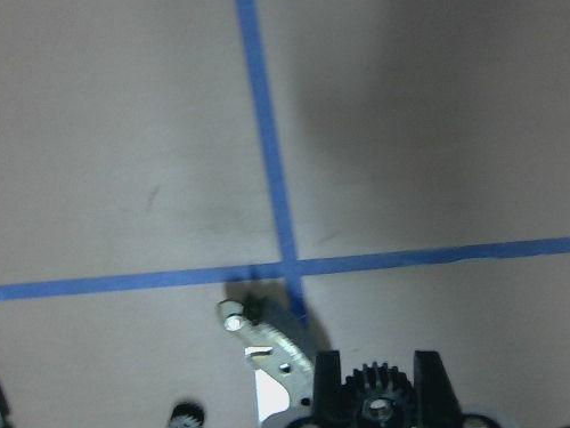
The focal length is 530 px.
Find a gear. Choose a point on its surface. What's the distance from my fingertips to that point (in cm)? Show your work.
Where the fingertips would meet: at (376, 383), depth ≈ 16.0 cm
Gear: at (380, 392), depth ≈ 14.6 cm
Forward = object depth - fingertip depth = 14.6 - 16.0 = -1.4 cm
Right of the fingertips ≈ 0.0 cm
Down from the fingertips ≈ -0.3 cm
Distance = √(forward² + right² + down²) = √((-1.4)² + 0.0² + (-0.3)²) = 1.4 cm
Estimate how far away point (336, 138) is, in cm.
29.0
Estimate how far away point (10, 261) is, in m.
0.31
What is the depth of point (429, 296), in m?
0.32
